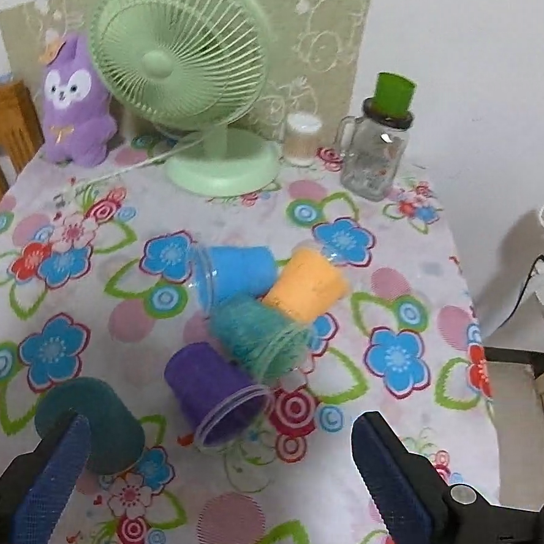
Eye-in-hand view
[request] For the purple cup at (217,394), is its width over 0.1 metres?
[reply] No.
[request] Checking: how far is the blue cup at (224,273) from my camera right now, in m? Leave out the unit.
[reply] 0.36
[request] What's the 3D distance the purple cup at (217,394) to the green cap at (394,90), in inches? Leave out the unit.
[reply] 17
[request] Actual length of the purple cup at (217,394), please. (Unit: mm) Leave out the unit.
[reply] 93
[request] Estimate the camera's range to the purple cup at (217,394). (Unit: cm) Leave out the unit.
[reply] 29
